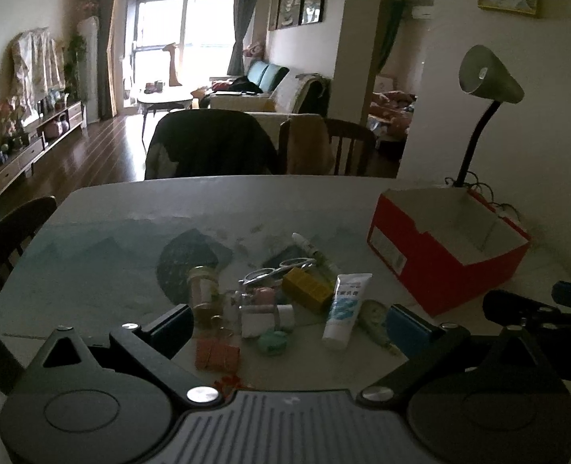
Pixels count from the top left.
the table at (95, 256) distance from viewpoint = 43.2 cm.
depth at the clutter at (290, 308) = 35.3 cm.
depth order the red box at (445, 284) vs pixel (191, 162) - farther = Pixel (191, 162).
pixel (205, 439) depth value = 4.4 cm.
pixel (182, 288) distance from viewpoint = 40.6 cm.
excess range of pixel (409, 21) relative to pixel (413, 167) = 238.9 cm.
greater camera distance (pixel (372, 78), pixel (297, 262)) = Pixel (372, 78).
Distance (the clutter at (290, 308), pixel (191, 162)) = 106.1 cm.
